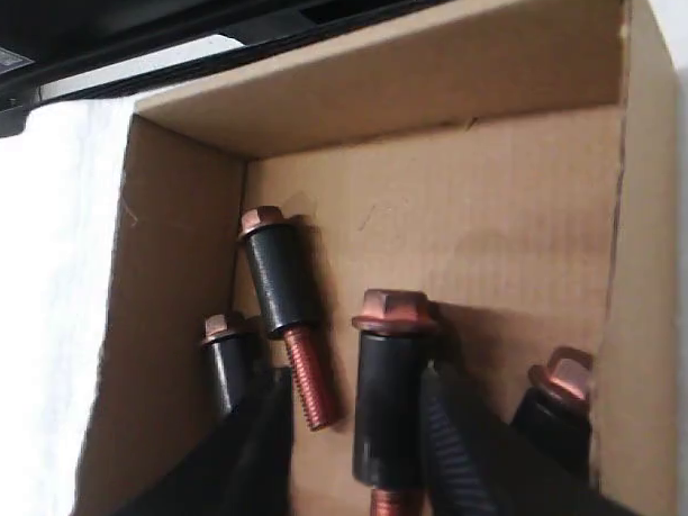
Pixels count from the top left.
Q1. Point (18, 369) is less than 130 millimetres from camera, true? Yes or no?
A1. no

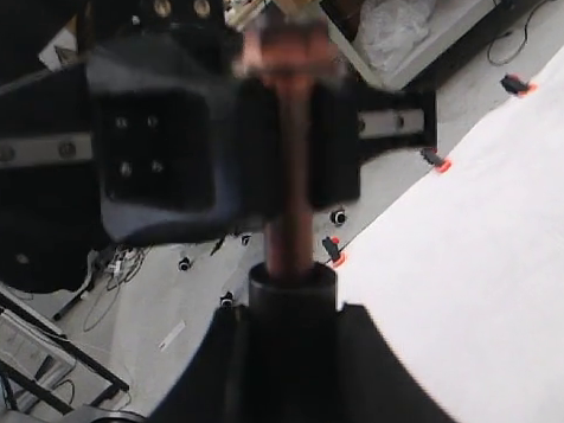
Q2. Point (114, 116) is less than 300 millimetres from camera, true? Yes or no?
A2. yes

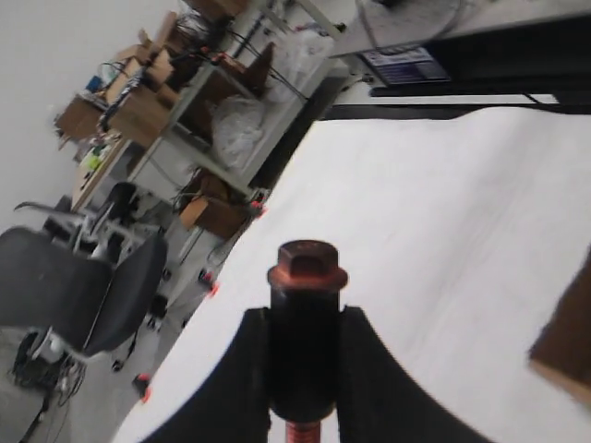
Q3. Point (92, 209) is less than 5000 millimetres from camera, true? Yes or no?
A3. yes

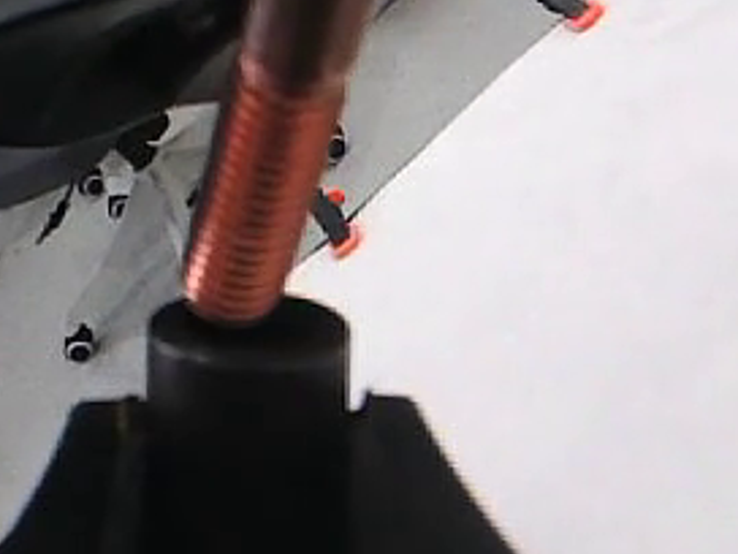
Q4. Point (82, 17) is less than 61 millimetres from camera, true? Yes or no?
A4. no

